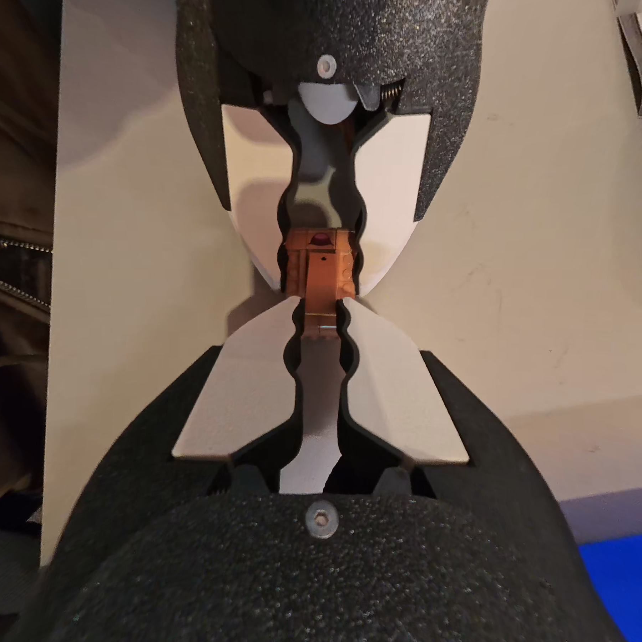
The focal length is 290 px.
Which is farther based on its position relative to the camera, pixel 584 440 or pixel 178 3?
pixel 584 440

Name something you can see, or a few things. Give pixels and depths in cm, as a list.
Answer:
- metal zip (15, 291): 17.1 cm

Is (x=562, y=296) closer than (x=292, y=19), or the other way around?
(x=292, y=19)

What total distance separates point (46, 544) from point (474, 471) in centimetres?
27.9

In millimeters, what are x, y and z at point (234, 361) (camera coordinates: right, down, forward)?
(-27, 13, 89)

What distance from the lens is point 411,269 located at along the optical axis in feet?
0.615

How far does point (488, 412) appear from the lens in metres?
0.075

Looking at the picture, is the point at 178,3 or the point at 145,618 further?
the point at 178,3

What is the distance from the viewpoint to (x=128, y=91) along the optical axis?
181 mm

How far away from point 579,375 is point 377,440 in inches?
7.89

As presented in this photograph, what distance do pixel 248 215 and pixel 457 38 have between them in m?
0.093

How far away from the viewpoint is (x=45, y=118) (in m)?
0.183

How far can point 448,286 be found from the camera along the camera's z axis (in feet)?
0.617

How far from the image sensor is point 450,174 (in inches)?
7.28

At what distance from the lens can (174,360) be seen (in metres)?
0.189

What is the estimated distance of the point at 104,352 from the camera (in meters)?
0.188

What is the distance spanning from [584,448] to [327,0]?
0.271 m

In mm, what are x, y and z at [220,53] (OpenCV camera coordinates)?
(-32, -85, 91)
